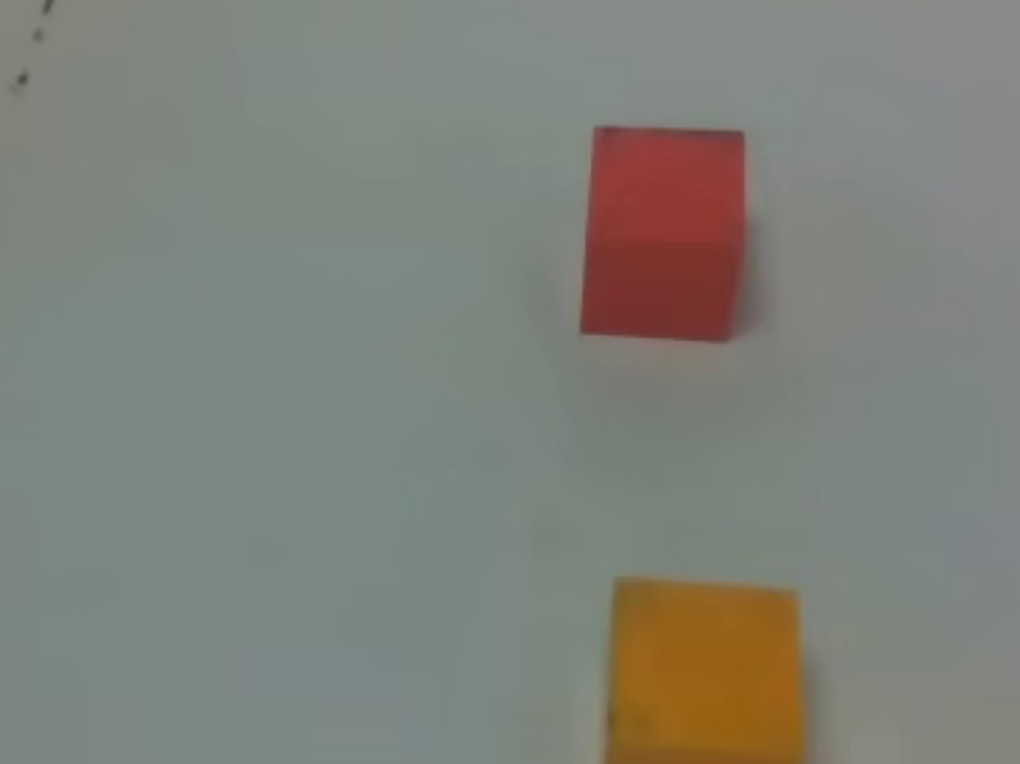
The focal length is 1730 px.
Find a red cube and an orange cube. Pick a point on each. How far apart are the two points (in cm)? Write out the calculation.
Red cube: pixel (663, 225), depth ≈ 43.9 cm
Orange cube: pixel (706, 702), depth ≈ 35.7 cm
Gap across the image ≈ 11.0 cm
Depth gap = 43.9 - 35.7 = 8.2 cm
Straight-line distance = √(gap across the image² + depth gap²) = √(11.0² + 8.2²) = 13.7 cm
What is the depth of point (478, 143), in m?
0.516
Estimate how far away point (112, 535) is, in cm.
42.6
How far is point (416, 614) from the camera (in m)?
0.412
